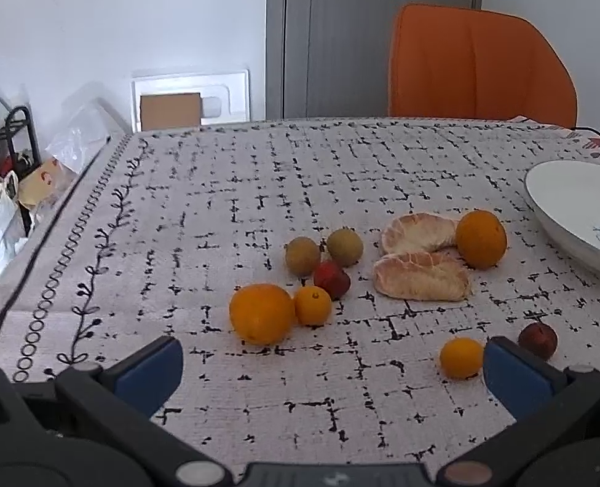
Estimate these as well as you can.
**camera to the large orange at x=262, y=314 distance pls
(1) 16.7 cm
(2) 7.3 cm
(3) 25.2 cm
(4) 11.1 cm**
3

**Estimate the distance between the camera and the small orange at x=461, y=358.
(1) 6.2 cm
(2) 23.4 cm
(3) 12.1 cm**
2

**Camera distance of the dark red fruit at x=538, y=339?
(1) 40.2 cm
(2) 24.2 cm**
2

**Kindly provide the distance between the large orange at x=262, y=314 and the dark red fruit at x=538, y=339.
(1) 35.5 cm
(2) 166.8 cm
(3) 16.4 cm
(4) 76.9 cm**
3

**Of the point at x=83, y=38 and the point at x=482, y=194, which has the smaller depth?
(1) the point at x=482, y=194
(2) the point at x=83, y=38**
1

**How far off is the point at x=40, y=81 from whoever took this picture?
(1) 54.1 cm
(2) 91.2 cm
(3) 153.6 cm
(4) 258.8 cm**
3

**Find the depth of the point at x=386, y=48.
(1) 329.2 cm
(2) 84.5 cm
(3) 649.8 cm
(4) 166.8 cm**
4

